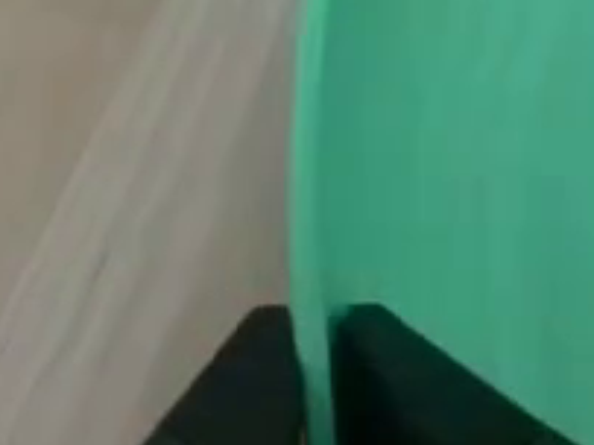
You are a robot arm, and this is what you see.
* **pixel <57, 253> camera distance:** 13.4 cm
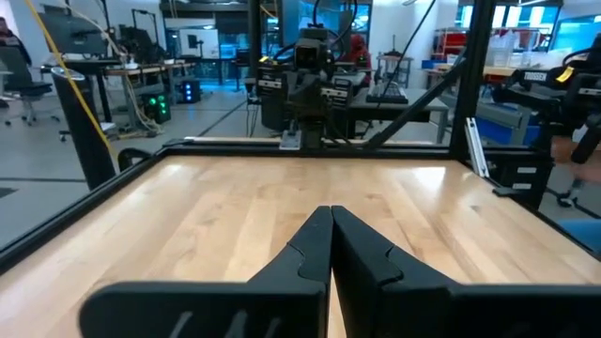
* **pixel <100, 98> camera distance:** 428.5 cm
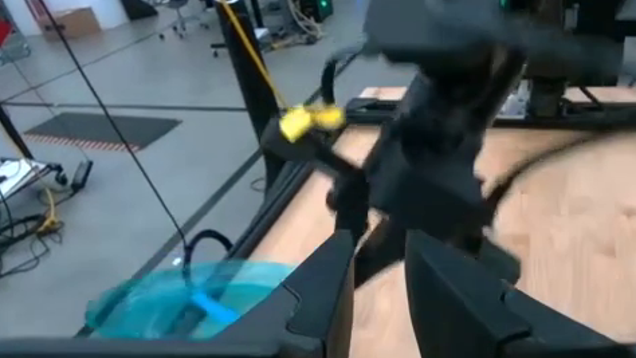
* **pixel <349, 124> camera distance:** 87.8 cm
